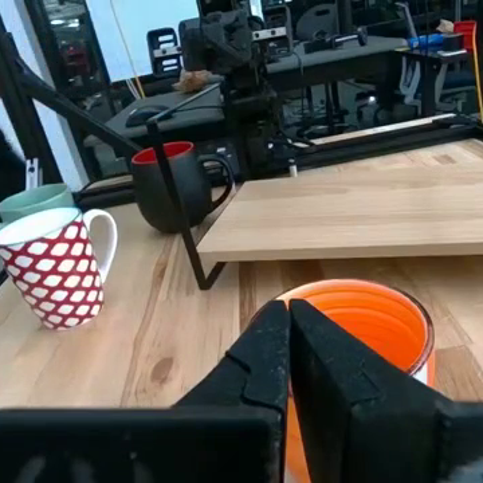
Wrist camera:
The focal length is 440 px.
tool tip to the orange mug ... 14 centimeters
